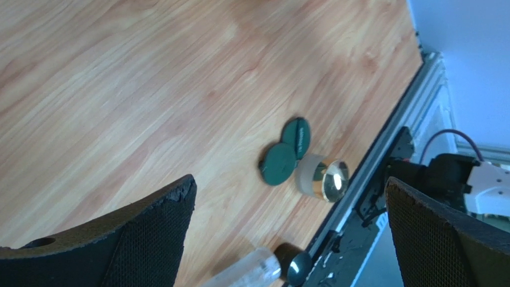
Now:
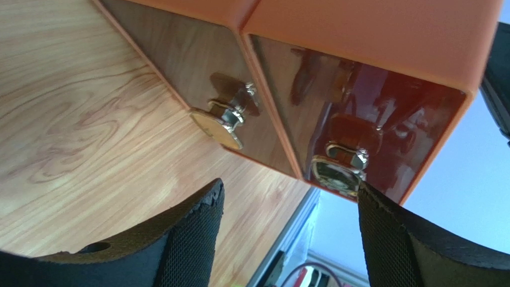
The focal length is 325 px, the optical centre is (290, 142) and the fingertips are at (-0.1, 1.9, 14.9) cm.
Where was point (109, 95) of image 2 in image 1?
out of view
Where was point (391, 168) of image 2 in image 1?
out of view
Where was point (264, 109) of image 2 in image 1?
out of view
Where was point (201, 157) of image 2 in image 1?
[253, 9]
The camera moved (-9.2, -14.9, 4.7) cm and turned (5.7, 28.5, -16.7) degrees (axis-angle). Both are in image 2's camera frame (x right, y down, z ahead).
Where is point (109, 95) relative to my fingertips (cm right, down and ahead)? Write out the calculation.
In image 1: out of view, so can't triangulate
Depth ≈ 15.7 cm
Right of the camera = (x - centre x) * depth / focal length = (109 - 290) * 15.7 / 325 = -8.7 cm
Down from the camera = (y - centre y) * depth / focal length = (95 - 142) * 15.7 / 325 = -2.3 cm
Offset = (right, down, depth) - fingertips = (-8.7, -2.3, 15.7) - (-0.1, 1.9, 14.9) = (-8.6, -4.2, 0.8) cm
If I closed now, would that point be between the fingertips? no
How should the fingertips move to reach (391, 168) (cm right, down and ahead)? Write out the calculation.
In image 1: out of view, so can't triangulate
Depth ≈ 14.4 cm
Right of the camera = (x - centre x) * depth / focal length = (391 - 290) * 14.4 / 325 = 4.5 cm
Down from the camera = (y - centre y) * depth / focal length = (168 - 142) * 14.4 / 325 = 1.2 cm
Offset = (right, down, depth) - fingertips = (4.5, 1.2, 14.4) - (-0.1, 1.9, 14.9) = (4.6, -0.7, -0.5) cm
If I closed now, would that point be between the fingertips? maybe
